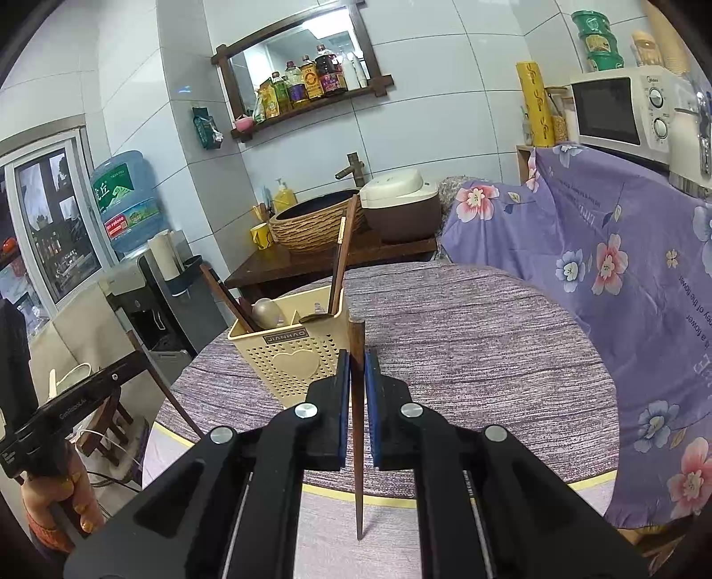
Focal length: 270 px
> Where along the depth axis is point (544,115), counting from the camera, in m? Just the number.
0.699
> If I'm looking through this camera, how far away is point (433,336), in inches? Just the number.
16.9
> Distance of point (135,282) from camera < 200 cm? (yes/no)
Yes
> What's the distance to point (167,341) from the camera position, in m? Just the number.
0.969
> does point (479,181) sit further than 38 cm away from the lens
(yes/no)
Yes
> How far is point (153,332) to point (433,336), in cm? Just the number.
116.1
